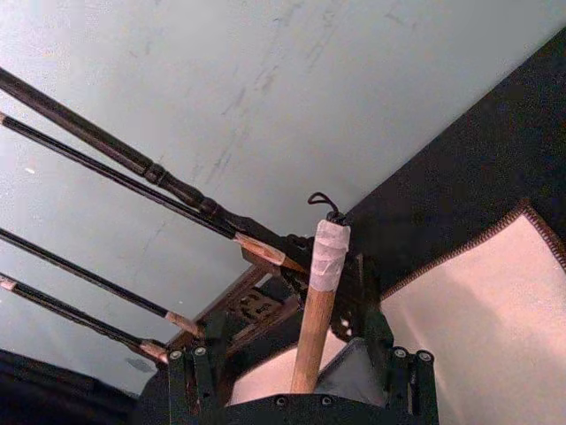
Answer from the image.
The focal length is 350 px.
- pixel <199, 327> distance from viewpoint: 12.9 inches
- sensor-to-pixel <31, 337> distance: 32.0 inches
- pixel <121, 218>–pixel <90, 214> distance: 1.8 inches
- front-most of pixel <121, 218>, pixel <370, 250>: pixel <370, 250>
